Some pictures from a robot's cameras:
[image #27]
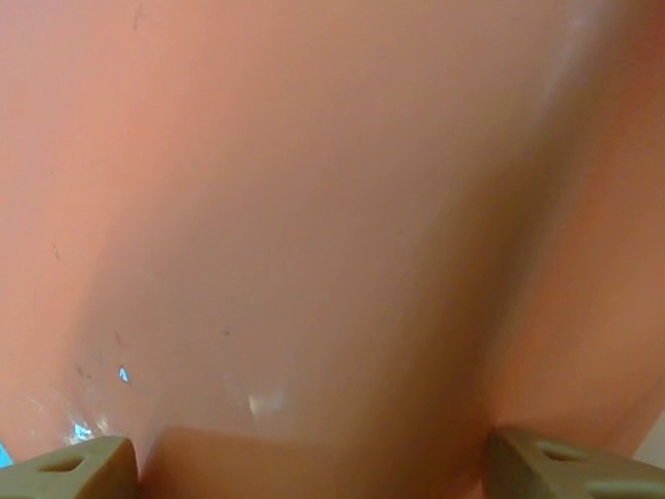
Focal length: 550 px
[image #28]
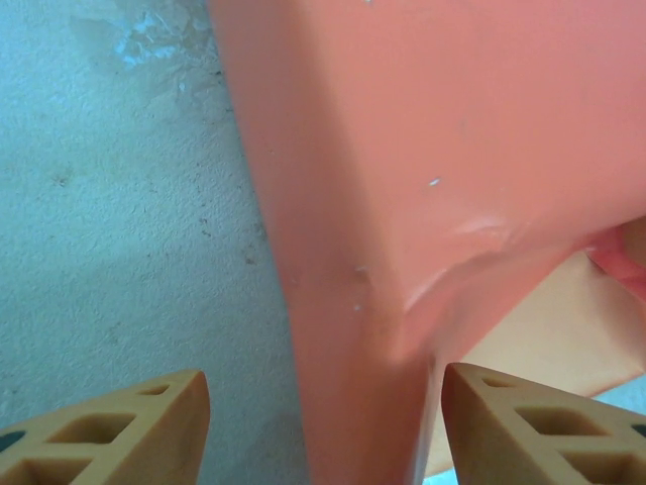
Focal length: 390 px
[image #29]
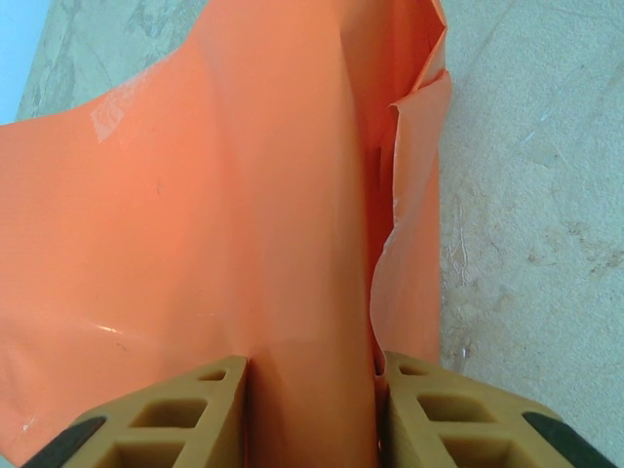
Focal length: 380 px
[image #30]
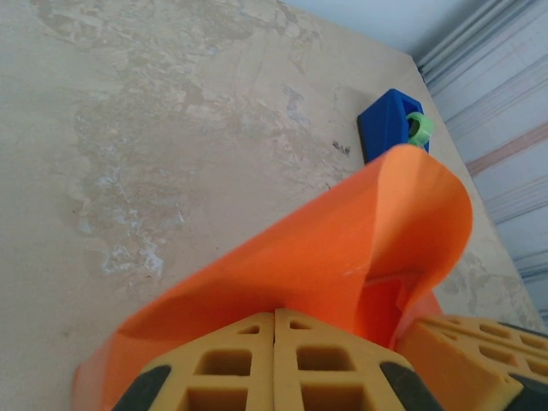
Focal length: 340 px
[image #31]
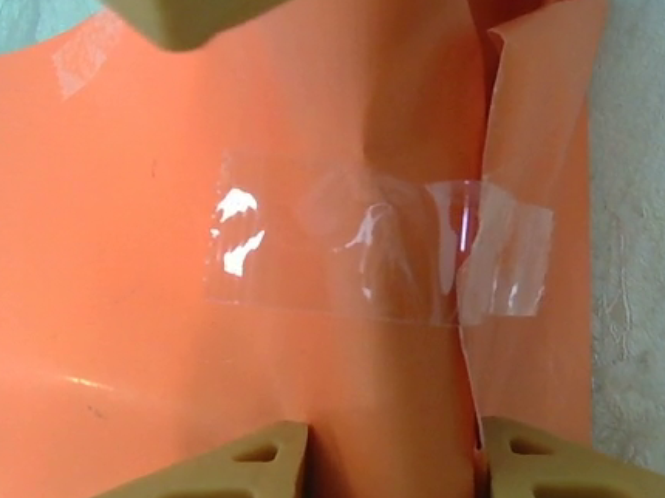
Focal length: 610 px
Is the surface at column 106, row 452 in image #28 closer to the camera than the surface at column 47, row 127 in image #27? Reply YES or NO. YES
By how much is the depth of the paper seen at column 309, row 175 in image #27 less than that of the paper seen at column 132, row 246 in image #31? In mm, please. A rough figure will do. 41 mm
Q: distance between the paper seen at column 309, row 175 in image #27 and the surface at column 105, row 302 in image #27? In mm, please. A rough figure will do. Roughly 51 mm
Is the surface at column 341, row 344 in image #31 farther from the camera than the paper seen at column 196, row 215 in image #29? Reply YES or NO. NO
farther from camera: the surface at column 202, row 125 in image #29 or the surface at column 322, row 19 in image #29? The surface at column 202, row 125 in image #29
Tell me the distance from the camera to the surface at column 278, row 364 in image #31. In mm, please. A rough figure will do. Roughly 93 mm
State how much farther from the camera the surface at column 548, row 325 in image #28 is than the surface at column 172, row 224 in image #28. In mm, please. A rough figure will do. Roughly 31 mm
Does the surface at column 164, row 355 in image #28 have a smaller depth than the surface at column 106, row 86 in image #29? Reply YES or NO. YES
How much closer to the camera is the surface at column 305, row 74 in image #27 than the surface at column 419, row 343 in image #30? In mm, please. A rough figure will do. 34 mm
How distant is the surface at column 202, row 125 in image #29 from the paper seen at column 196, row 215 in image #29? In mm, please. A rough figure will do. Roughly 28 mm
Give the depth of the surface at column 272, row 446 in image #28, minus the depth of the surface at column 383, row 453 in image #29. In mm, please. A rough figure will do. 40 mm
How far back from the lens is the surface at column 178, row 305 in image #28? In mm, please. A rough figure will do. Roughly 116 mm
